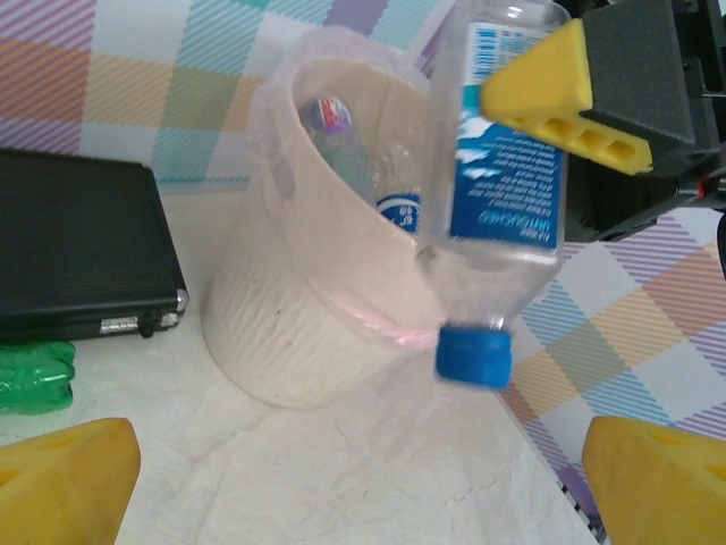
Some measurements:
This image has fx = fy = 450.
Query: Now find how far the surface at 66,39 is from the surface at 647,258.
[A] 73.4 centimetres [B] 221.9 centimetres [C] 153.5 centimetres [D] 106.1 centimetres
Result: [A]
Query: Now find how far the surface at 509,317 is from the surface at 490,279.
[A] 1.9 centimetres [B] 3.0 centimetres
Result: [A]
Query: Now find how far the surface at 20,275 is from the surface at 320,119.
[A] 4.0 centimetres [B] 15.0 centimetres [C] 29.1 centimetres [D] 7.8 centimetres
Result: [C]
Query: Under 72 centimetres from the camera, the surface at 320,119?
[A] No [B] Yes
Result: [B]
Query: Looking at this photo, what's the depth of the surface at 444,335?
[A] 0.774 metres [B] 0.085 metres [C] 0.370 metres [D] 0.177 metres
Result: [D]
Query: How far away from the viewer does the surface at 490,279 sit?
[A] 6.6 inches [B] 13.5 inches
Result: [A]
